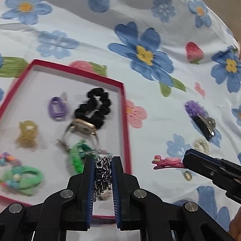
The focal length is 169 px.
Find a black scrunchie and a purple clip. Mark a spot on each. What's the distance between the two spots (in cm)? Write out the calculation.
Black scrunchie: at (95, 108), depth: about 31.8 cm
Purple clip: at (57, 110), depth: about 29.2 cm
Offset in the image plane: about 6.7 cm
Depth offset = 31.8 - 29.2 = 2.6 cm
Straight-line distance = sqrt(offset in the image plane^2 + depth offset^2) = sqrt(6.7^2 + 2.6^2) = 7.2 cm
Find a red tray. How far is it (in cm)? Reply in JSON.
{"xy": [124, 131], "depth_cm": 29.6}
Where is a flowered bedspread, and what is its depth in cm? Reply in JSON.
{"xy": [55, 7], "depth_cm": 41.9}
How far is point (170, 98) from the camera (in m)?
0.48
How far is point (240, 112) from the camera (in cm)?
62.0
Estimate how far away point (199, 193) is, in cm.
26.1
